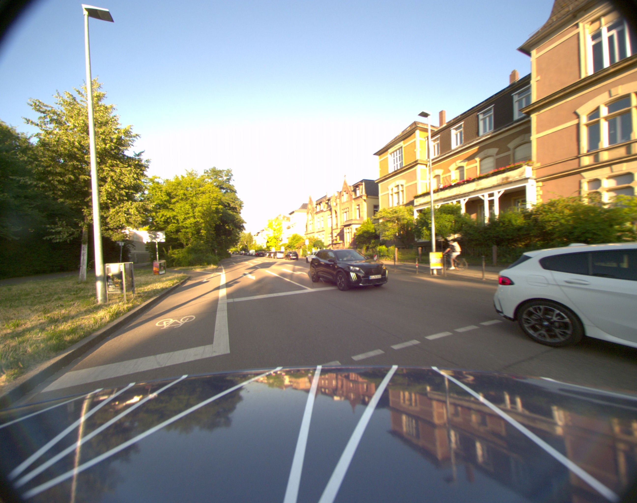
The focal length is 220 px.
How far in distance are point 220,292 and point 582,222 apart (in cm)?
1638

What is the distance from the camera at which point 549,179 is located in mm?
14643

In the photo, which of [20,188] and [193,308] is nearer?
[193,308]

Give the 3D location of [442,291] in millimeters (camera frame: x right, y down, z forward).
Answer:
(4419, 1346, 8038)

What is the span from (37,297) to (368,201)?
118 ft

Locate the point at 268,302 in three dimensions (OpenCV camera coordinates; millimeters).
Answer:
(-1690, 1610, 7359)

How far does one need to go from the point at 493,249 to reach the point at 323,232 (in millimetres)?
39759

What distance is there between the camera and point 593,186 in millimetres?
13120

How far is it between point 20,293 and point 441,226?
23.3 m

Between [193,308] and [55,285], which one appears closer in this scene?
[193,308]

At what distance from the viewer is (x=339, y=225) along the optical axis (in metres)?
43.9

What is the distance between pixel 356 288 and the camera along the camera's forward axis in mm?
7730

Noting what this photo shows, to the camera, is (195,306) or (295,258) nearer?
(195,306)

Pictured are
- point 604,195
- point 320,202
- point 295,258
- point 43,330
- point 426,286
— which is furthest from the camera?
point 320,202

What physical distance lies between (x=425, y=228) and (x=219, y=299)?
15.8 meters

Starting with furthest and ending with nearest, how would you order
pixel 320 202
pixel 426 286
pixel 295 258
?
pixel 320 202, pixel 295 258, pixel 426 286

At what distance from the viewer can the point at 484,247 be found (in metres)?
15.2

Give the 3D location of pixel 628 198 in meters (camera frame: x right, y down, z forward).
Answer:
(13.97, -2.50, 10.14)

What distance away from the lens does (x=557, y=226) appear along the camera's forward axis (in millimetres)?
12121

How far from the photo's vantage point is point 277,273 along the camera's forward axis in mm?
16002

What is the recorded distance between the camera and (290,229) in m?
78.5

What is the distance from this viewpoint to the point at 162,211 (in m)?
25.0

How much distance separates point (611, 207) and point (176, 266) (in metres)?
34.7
